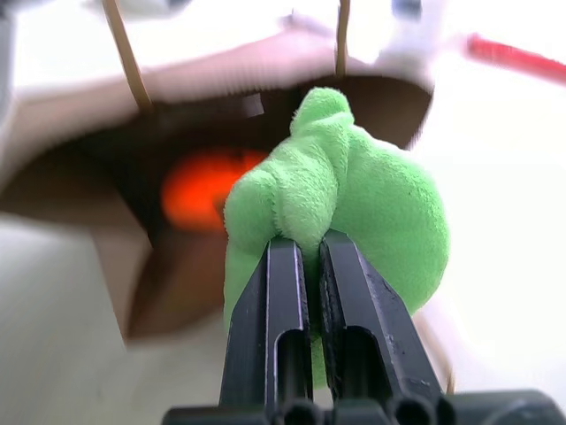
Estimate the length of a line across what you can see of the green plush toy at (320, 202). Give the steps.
Physical span ≈ 6.9 cm
Endpoints: (224, 208), (440, 196)
Span in pixels = √((440 − 224)² + (208 − 196)²) = 216 px
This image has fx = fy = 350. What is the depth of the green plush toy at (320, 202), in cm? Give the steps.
Distance = focal length × physical span / span in pixels = 350 × 6.9 / 216 = 11.2 cm
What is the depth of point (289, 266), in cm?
7.6
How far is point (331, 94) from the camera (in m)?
0.125
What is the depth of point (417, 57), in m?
0.429
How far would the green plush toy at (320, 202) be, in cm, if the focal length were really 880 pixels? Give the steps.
Distance = focal length × physical span / span in pixels = 880 × 6.9 / 216 = 28.1 cm
